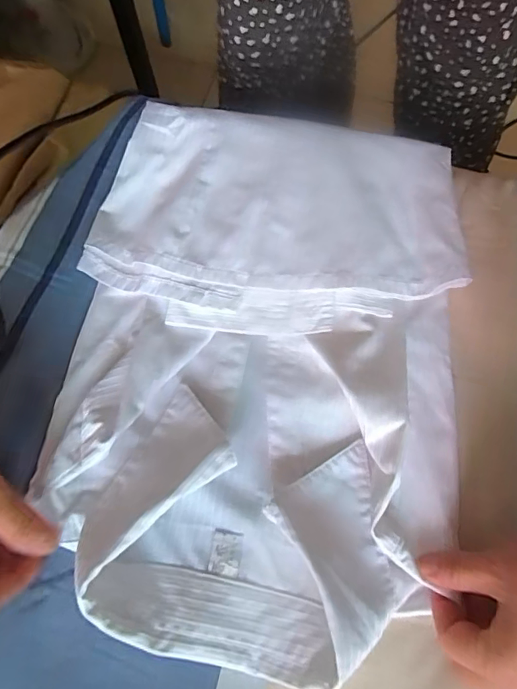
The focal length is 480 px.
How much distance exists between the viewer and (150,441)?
0.327 meters

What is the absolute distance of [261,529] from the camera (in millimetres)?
306

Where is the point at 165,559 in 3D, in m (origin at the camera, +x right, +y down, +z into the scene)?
(-0.053, 0.123, 0.305)

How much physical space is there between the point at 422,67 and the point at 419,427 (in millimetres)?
512

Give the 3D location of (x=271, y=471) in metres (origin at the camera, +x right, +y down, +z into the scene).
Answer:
(0.010, 0.080, 0.323)

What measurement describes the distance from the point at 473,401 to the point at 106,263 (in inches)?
11.17

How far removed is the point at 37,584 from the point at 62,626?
0.028 m

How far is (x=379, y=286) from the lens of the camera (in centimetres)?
33.8

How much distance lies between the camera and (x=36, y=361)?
1.173 ft

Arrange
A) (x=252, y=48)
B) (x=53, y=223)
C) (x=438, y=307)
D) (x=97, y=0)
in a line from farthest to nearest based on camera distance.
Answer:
1. (x=97, y=0)
2. (x=252, y=48)
3. (x=53, y=223)
4. (x=438, y=307)

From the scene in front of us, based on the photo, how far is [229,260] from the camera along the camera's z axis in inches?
13.96

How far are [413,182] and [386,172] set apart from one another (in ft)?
0.080

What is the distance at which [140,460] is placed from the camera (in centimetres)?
31.9

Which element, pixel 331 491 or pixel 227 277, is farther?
pixel 227 277

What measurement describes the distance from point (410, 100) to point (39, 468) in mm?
616

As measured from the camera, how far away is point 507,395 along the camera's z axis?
1.082 ft

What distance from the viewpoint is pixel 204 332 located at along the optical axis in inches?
14.20

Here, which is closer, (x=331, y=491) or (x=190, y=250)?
(x=331, y=491)

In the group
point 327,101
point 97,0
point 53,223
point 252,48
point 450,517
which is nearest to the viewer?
point 450,517

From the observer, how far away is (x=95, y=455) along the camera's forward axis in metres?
0.299

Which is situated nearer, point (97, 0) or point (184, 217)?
point (184, 217)

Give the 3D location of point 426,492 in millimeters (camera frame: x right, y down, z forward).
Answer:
(105, 91, 303)

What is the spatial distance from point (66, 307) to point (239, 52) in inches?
13.89
